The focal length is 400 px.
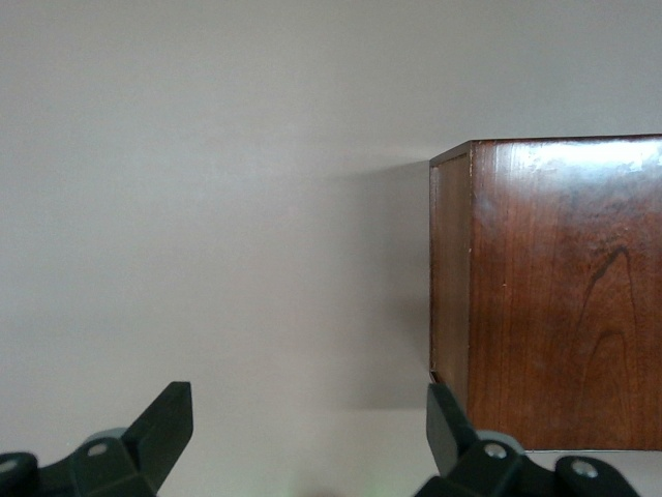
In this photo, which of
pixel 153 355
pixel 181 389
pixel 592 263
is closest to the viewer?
pixel 181 389

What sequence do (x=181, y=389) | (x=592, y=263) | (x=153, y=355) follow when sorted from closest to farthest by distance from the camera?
(x=181, y=389)
(x=592, y=263)
(x=153, y=355)

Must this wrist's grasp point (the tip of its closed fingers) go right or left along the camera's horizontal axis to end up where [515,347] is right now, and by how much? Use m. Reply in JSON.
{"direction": "right", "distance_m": 0.207}

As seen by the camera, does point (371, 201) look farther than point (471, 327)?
Yes

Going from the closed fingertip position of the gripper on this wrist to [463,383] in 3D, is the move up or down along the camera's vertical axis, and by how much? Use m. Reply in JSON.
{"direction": "down", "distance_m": 0.086}

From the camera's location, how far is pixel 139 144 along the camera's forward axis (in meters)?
0.63

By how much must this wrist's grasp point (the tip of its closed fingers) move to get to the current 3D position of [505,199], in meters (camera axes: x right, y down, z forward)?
(0.187, -0.118, 0.249)

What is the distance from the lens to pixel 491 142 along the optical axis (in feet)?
1.34

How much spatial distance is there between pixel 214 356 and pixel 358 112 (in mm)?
458

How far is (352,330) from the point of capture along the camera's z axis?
25.80 inches

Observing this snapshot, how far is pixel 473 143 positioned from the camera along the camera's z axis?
1.342ft

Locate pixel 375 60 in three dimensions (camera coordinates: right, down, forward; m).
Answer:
(0.063, -0.290, 0.601)

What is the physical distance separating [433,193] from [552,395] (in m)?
0.31

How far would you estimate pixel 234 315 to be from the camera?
65.9 cm

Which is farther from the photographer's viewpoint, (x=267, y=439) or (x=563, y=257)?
(x=267, y=439)

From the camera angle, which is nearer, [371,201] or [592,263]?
[592,263]

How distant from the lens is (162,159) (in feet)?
2.07

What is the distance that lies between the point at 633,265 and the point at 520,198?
0.460 feet

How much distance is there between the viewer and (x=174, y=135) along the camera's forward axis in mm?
625

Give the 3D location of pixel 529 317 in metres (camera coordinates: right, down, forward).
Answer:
(0.209, 0.069, 0.428)

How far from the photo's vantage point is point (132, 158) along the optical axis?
2.074 feet

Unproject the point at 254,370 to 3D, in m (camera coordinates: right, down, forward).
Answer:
(-0.133, 0.196, 0.670)

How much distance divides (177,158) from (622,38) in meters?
0.69

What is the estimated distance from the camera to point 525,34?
0.59 meters

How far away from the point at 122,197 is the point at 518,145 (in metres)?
0.58

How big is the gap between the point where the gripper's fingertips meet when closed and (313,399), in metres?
0.54

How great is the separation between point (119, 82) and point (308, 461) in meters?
0.69
